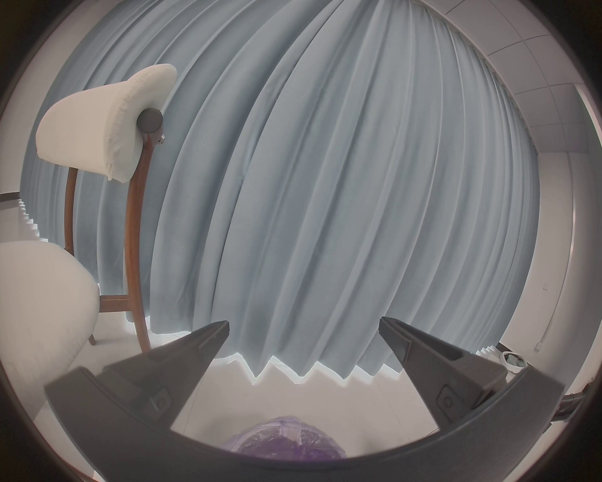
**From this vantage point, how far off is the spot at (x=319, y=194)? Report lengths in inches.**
16.6

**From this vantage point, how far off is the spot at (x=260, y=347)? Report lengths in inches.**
19.0

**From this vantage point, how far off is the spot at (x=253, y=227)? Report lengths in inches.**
17.4

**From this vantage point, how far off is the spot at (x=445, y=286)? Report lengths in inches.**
22.8

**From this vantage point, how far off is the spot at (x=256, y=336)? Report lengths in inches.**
20.0

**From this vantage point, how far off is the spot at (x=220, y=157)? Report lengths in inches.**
16.0

